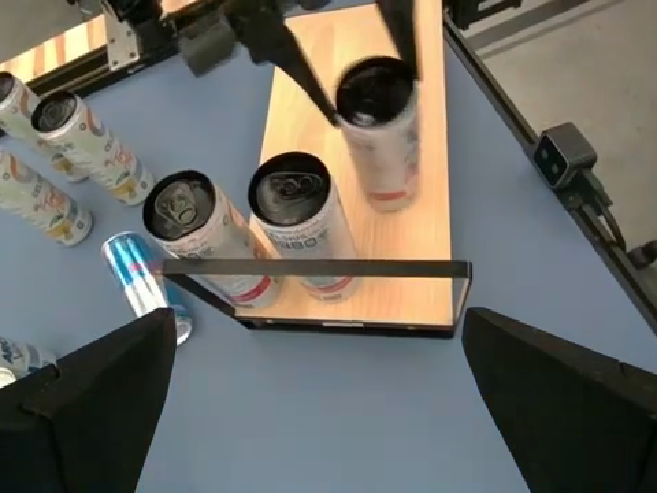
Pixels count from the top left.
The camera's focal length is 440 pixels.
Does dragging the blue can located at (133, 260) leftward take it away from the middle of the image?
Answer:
Yes
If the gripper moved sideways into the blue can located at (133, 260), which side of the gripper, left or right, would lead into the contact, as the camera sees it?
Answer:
Left
